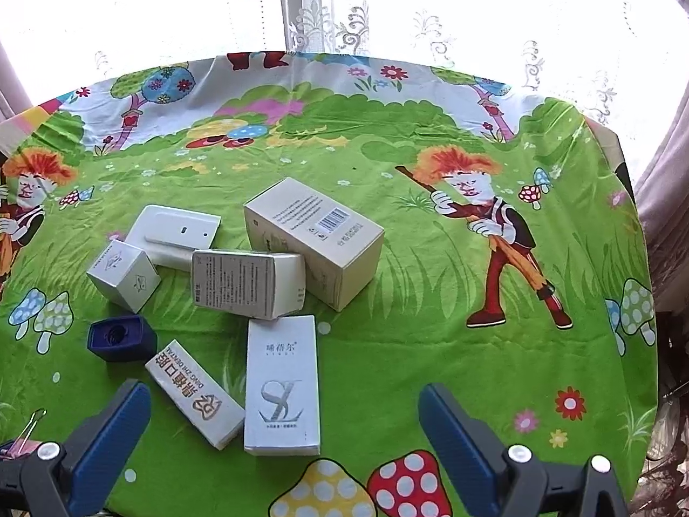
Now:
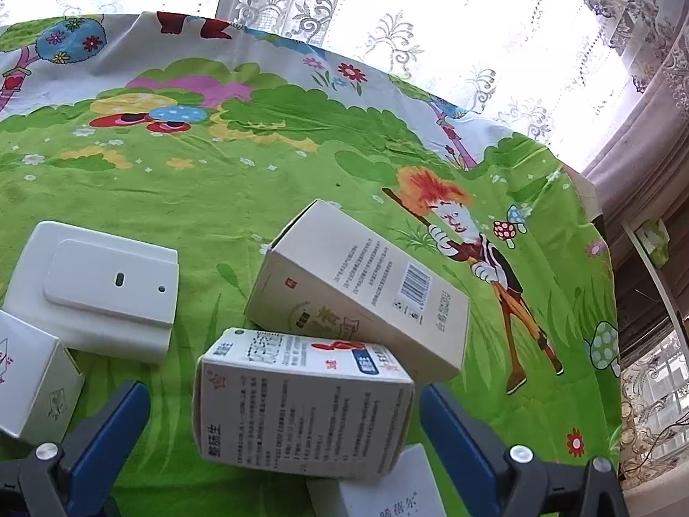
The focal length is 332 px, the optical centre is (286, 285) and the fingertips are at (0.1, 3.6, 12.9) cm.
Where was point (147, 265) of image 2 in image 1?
[199, 223]
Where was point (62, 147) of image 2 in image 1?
[167, 163]
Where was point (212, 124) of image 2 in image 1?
[269, 136]
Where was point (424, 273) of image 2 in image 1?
[345, 213]
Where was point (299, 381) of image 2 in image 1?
[225, 257]
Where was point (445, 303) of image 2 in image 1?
[354, 230]
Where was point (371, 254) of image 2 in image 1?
[307, 204]
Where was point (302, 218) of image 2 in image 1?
[272, 188]
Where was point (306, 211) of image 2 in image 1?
[275, 184]
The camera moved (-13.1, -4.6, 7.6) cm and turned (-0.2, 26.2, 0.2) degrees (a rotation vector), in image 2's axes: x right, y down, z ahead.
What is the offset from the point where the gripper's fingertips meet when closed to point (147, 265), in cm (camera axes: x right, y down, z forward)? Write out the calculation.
In image 1: (199, 223)
Lens distortion: small
Corrected for the turn = (199, 223) rotated by (0.2, -26.2, -0.2) degrees = (-2, 205)
Parallax in x = -2 − 147 = -149 px
Pixels from centre = -2 − 286 = -288 px
Depth = (focal length × move right − pixels from centre × move ahead) ÷ parallax = (332 × (-13.1) − (-288) × 7.6) ÷ (-149) = (-4349.2 − (-2188.8)) ÷ (-149) = -2160.4 ÷ (-149) = 14.5 cm
Right of the camera ≈ -6.5 cm
Down from the camera ≈ -0.9 cm
Offset = (right, down, depth) − fingertips = (-6.5, -0.9, 14.5) − (0.1, 3.6, 12.9) = (-6.6, -4.5, 1.6) cm
Between the fingers? no
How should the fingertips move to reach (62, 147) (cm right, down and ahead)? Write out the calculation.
In image 1: (167, 163)
Lens distortion: too large to triangulate
Depth by eye ≈ 20.6 cm
Right of the camera ≈ -18.0 cm
Down from the camera ≈ -11.1 cm
Offset = (right, down, depth) − fingertips = (-18.0, -11.1, 20.6) − (0.1, 3.6, 12.9) = (-18.1, -14.7, 7.7) cm
Between the fingers? no
